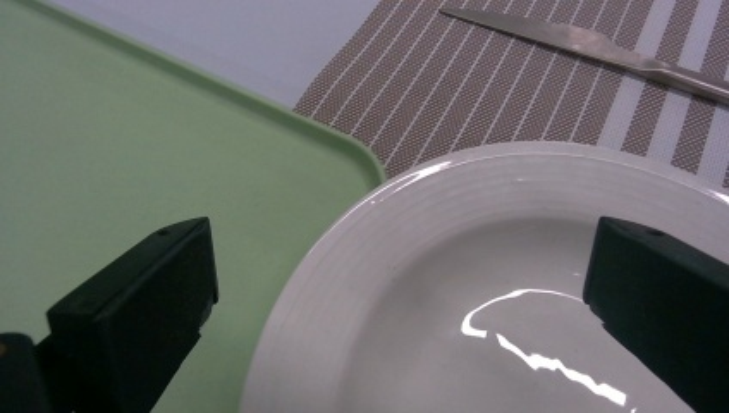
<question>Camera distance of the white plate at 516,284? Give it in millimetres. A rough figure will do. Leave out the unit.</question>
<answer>153</answer>
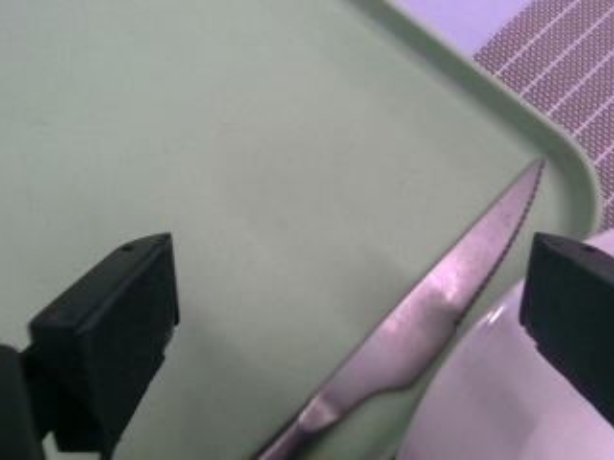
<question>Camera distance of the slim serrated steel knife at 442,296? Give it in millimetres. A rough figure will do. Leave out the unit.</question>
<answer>147</answer>
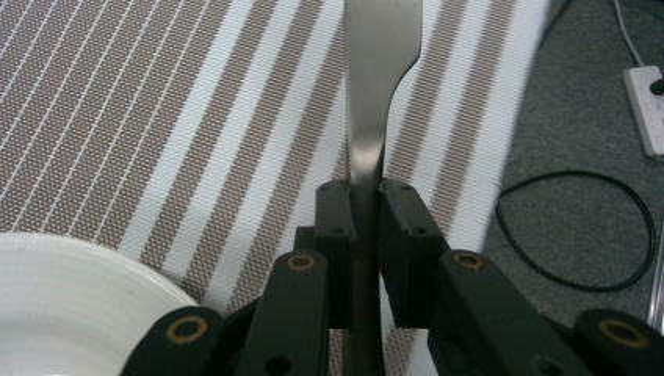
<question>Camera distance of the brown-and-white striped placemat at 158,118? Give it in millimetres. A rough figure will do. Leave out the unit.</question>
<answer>163</answer>
